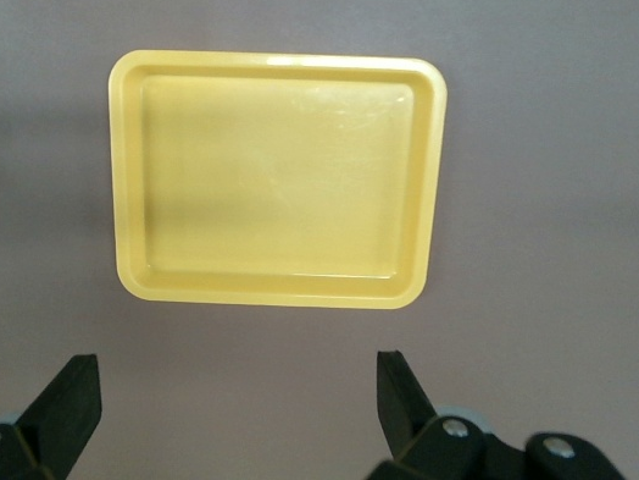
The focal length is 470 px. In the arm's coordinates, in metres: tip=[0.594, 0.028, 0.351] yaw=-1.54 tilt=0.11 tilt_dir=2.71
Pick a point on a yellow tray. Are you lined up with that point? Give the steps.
Yellow tray: pixel (276, 175)
Spot straight below the gripper: (272, 173)
Error right in the picture ≈ 0.004 m
Error up in the picture ≈ -0.003 m
Picture right, in the arm's axes = (cos(yaw), sin(yaw)) = (cos(-1.54), sin(-1.54)) = (0.031, -1.000)
Picture up, in the arm's axes = (-sin(yaw), cos(yaw)) = (1.000, 0.031)
Move = error right · picture right + error up · picture up = 0.004 · (0.031, -1.000) + (-0.003) · (1.000, 0.031) = (-0.003, -0.004) m
New position = tip + move = (0.594, 0.028) + (-0.003, -0.004) = (0.591, 0.024) m
Length of the move = √((-0.003)² + (-0.004)²) = 0.005 m
Lined up (within 0.02 m)? 0.005 < 0.02, so yes
